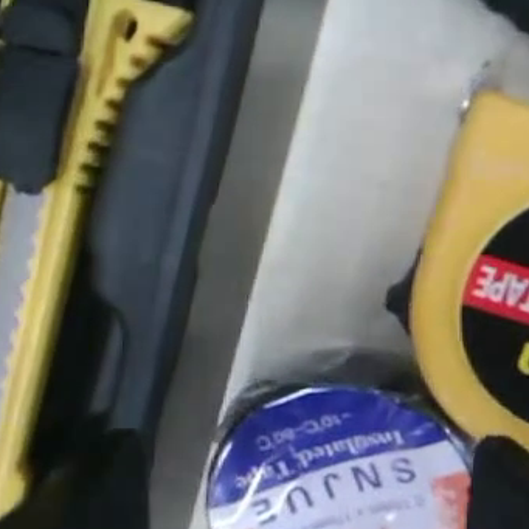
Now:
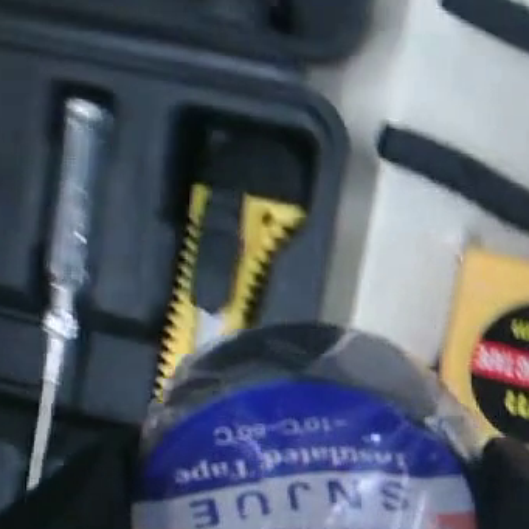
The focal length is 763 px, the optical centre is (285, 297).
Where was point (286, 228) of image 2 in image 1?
[156, 43]
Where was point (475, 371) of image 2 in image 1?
[470, 301]
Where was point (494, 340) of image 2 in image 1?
[509, 253]
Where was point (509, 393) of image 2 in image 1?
[526, 342]
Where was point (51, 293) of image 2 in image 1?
out of view
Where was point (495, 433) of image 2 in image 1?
[501, 409]
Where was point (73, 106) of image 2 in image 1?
out of view
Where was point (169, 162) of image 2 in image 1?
out of view
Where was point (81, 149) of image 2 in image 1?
out of view
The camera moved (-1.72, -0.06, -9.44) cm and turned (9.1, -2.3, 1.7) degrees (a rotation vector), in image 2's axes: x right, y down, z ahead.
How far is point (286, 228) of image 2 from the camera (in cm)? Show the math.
Match in image 1: (156, 43)
Lens distortion: small
Without the rotation = (156, 43) rotated by (-9.1, 2.3, -1.7) degrees = (186, 176)
Disparity in x = 186 - 286 = -100 px
Pixels from centre = 186 - 285 = -99 px
Depth = (focal length * move right - pixels from centre * move ahead) / disparity = (763 * (-1.72) - (-99) * (-9.44)) / (-100) = (-1312.36 - 934.56) / (-100) = -2246.92 / (-100) = 22.5 cm
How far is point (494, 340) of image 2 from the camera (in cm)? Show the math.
Match in image 1: (509, 253)
Lens distortion: small
Without the rotation = (509, 253) rotated by (-9.1, 2.3, -1.7) degrees = (544, 367)
Disparity in x = 544 - 494 = 50 px
Pixels from centre = 544 - 285 = 259 px
Depth = (focal length * move right - pixels from centre * move ahead) / disparity = (763 * (-1.72) - 259 * (-9.44)) / 50 = (-1312.36 - (-2444.96)) / 50 = 1132.6 / 50 = 22.7 cm
